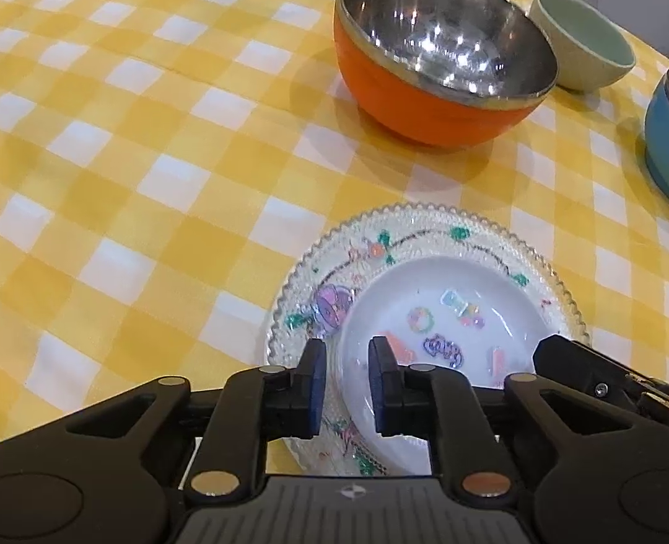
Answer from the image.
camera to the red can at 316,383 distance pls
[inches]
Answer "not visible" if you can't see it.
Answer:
not visible
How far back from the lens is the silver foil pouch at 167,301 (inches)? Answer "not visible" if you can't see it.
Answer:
not visible
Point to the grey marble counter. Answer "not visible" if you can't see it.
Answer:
not visible
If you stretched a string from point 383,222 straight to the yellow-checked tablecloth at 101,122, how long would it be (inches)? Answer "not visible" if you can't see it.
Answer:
6.5 in
